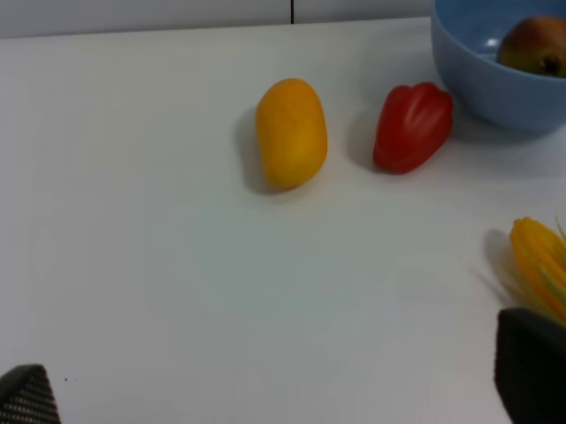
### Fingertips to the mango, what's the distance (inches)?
11.3 inches

